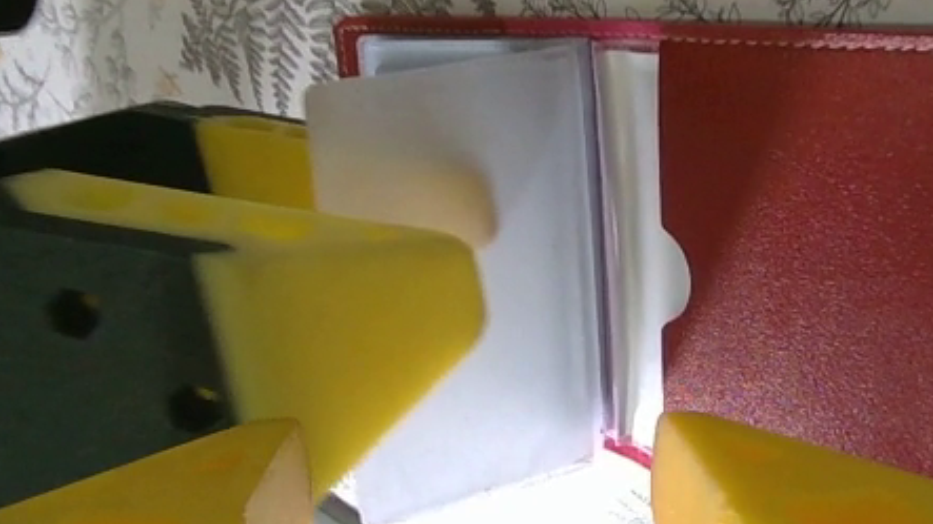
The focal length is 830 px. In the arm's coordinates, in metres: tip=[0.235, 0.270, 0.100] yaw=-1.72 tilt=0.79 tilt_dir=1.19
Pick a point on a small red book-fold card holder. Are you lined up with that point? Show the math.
Small red book-fold card holder: at (824, 251)
Spot straight below the gripper: (789, 248)
Error right in the picture ≈ 0.006 m
Error up in the picture ≈ 0.001 m
Picture right, in the arm's axes = (cos(yaw), sin(yaw)) = (cos(-1.72), sin(-1.72)) = (-0.149, -0.989)
Picture up, in the arm's axes = (-sin(yaw), cos(yaw)) = (0.989, -0.149)
Move = error right · picture right + error up · picture up = 0.006 · (-0.149, -0.989) + 0.001 · (0.989, -0.149) = (0.000, -0.006) m
New position = tip + move = (0.235, 0.270) + (0.000, -0.006) = (0.235, 0.264) m
Length of the move = √(0.000² + (-0.006)²) = 0.006 m
Lined up (within 0.02 m)? 0.006 < 0.02, so yes
